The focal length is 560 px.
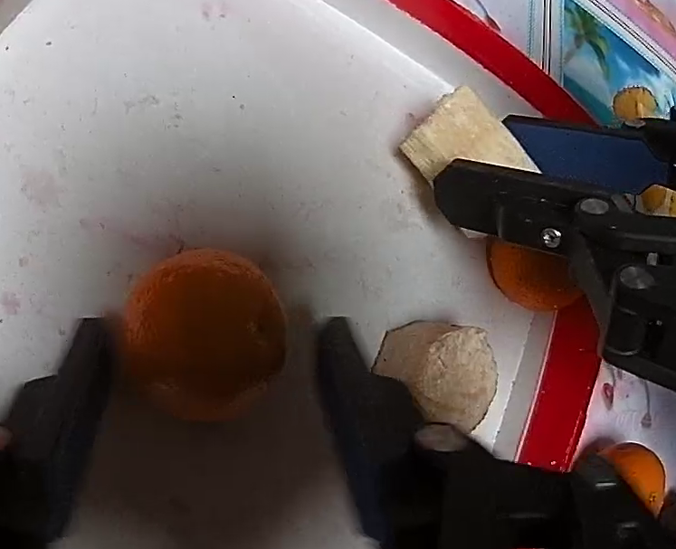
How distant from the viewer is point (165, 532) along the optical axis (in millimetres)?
121

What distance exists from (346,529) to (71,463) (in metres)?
0.09

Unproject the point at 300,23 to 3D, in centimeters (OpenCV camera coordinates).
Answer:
(-1.0, -8.1, 16.7)

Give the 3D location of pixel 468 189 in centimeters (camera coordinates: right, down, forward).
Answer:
(3.5, -2.1, 14.3)

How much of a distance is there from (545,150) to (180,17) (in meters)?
0.12

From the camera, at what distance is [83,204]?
0.13 metres

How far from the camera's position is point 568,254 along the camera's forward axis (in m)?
0.12

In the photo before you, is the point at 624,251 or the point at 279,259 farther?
the point at 279,259

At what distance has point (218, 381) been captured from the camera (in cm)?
10.0

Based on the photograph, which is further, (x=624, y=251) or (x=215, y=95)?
(x=215, y=95)

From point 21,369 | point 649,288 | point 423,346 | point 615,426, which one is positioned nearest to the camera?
point 649,288

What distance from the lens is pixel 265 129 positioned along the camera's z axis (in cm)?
15.3

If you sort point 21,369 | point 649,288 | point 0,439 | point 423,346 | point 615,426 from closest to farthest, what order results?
point 0,439, point 649,288, point 21,369, point 423,346, point 615,426

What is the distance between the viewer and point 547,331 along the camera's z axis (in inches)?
7.13

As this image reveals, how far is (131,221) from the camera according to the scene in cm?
13.2

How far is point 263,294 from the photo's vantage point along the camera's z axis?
0.11 m

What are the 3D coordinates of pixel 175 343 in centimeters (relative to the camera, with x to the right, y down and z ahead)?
(-2.9, 1.3, 9.9)

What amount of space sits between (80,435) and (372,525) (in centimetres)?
4.7

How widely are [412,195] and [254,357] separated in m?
0.09

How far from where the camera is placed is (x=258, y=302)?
0.355 feet

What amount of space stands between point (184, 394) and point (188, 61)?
0.320 ft

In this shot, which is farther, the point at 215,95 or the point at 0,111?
the point at 215,95

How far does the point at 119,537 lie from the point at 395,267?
10.4 centimetres
